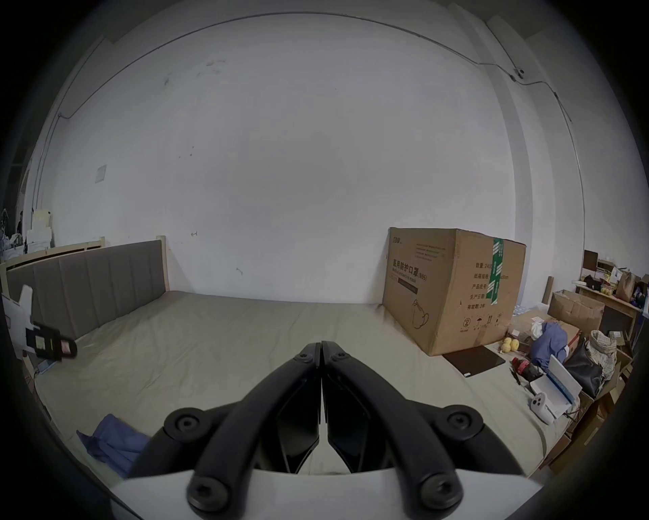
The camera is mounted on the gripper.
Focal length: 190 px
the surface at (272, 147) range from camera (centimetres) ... 102
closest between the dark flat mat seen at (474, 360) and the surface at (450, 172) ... dark flat mat seen at (474, 360)
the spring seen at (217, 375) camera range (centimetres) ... spring not visible
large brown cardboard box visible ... 1
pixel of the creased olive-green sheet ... (217, 347)
